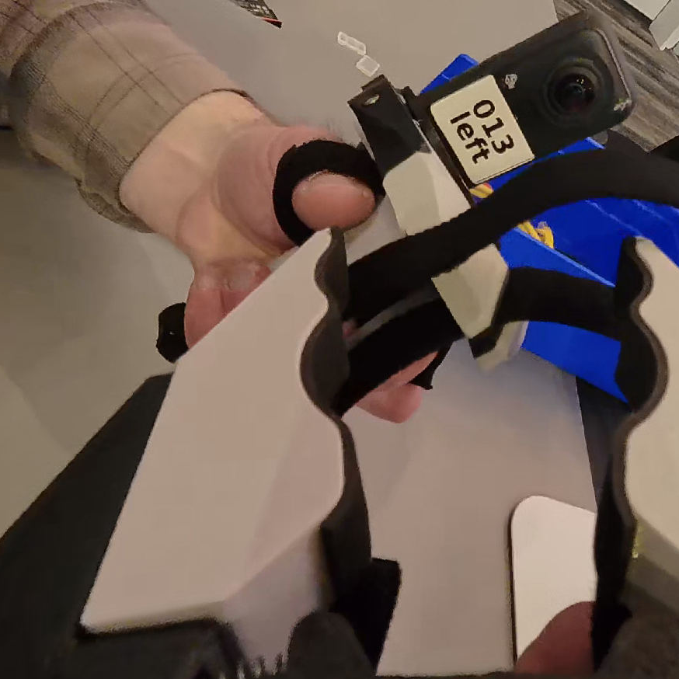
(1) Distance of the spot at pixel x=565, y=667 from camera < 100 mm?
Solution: No
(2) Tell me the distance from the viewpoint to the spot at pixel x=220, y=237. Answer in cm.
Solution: 26 cm
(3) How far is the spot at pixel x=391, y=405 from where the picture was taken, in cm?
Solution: 21 cm
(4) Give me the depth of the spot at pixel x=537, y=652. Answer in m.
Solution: 0.32 m
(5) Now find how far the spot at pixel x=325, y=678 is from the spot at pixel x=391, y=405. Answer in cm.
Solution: 15 cm
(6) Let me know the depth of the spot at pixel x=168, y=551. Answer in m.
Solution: 0.07 m
